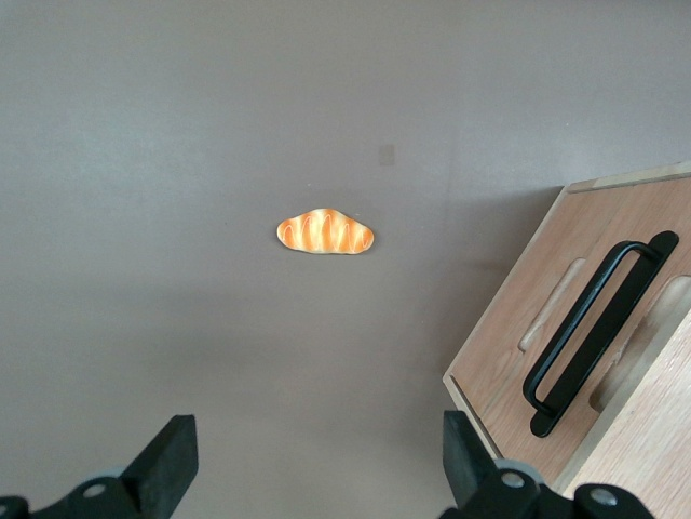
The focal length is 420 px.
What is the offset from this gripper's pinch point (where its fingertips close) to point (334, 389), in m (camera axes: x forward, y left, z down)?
(0.464, 0.009, 0.133)

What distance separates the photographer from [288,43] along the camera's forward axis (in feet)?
1.910

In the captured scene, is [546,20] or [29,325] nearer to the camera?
[546,20]

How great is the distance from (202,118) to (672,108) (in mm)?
656

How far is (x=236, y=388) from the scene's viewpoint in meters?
0.630

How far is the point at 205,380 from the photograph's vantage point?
24.78 inches

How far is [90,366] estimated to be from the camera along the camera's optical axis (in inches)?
24.83

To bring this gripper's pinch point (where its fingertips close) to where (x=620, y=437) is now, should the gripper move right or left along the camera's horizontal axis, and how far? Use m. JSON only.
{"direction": "right", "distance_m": 0.203}

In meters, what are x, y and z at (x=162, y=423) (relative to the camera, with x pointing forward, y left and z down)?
(0.638, 0.285, 0.241)

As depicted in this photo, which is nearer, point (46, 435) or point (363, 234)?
point (363, 234)

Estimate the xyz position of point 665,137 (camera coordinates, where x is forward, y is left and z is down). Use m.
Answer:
(0.581, -0.443, -0.178)

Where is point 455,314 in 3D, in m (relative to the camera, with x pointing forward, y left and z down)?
(0.613, -0.156, 0.071)

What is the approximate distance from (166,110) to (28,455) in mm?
569

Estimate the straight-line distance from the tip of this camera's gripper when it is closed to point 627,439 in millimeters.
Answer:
254

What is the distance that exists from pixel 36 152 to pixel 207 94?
0.265m

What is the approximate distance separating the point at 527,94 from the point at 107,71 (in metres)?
0.592

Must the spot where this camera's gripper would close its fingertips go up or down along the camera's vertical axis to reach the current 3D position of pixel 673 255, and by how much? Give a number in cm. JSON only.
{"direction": "up", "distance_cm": 6.0}

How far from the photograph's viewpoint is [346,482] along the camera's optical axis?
64.2 cm

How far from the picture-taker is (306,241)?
0.576 meters

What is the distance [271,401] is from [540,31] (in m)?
0.652

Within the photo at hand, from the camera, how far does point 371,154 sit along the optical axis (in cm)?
59.3

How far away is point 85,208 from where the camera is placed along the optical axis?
0.608 meters

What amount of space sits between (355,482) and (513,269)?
1.312 feet

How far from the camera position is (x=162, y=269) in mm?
614

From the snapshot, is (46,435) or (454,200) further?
(46,435)
